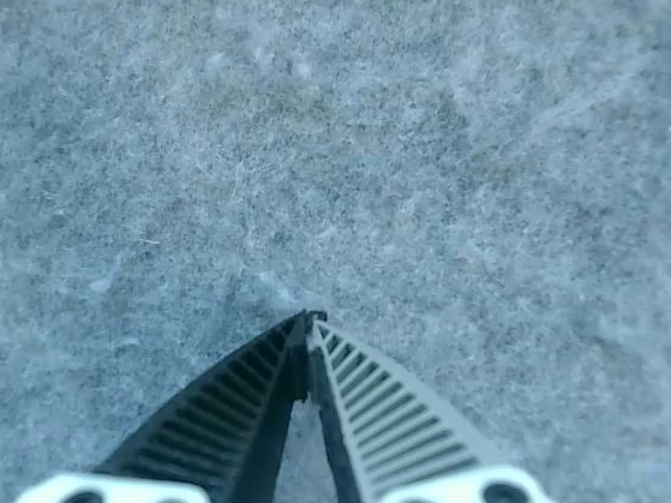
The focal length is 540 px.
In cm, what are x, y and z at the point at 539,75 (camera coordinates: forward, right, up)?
(13.2, 4.9, 4.2)

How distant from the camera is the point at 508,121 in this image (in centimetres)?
13.2

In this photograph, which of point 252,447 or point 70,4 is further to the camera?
point 70,4

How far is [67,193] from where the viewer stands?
0.150 meters

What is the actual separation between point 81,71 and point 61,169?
2.9 centimetres

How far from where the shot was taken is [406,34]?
0.138 metres

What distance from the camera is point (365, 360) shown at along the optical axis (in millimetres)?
109

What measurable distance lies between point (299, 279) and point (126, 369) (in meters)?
0.053

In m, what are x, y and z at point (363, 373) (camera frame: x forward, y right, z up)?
(0.105, 0.005, -0.024)

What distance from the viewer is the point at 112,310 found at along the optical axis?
0.145 meters

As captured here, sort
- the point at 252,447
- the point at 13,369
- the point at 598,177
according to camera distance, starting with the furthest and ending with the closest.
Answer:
the point at 13,369 > the point at 598,177 > the point at 252,447

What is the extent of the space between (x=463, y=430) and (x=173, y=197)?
0.316ft

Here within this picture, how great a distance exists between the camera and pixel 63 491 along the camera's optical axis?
2.82 inches

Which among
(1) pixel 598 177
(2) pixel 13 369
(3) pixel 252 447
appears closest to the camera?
(3) pixel 252 447

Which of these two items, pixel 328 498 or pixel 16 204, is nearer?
pixel 328 498

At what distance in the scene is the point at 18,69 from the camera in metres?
0.156

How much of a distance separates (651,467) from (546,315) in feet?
0.128

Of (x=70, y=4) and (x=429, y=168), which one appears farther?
(x=70, y=4)

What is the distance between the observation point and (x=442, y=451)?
0.083m

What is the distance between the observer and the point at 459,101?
135mm

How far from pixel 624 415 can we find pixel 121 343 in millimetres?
124

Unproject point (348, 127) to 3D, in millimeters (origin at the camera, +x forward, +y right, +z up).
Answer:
(139, 3, 32)

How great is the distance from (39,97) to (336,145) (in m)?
0.089
